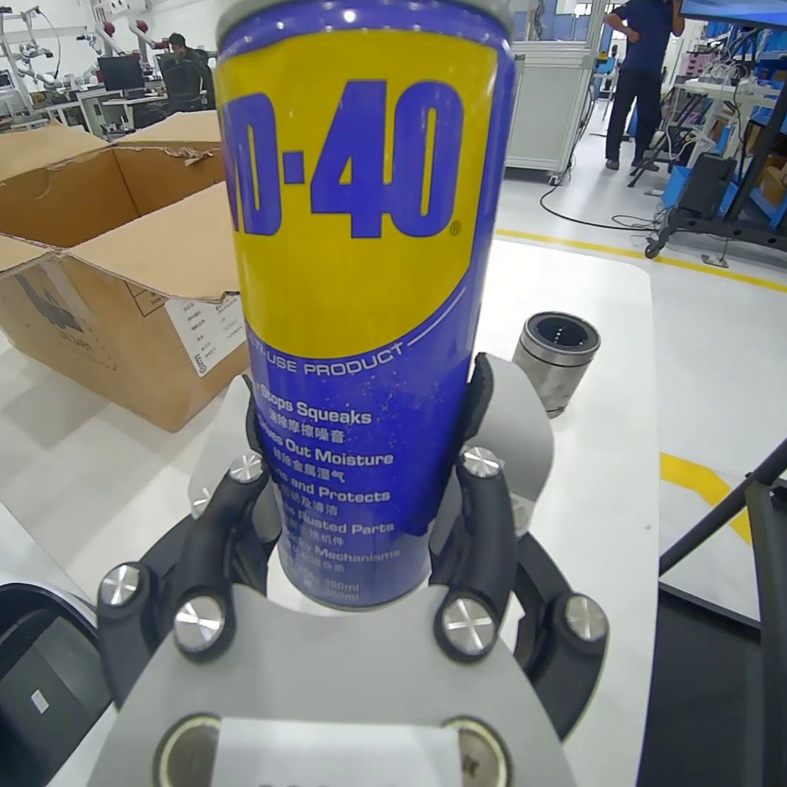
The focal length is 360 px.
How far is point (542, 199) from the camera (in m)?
2.564
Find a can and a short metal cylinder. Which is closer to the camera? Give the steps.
Can: at (367, 118), depth ~ 5.4 cm
Short metal cylinder: at (556, 348), depth ~ 24.1 cm
Compare the depths: 5.4 < 24.1
Answer: can
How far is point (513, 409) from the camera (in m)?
0.090
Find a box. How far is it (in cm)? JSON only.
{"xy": [98, 255], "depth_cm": 18.1}
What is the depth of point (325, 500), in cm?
9.4
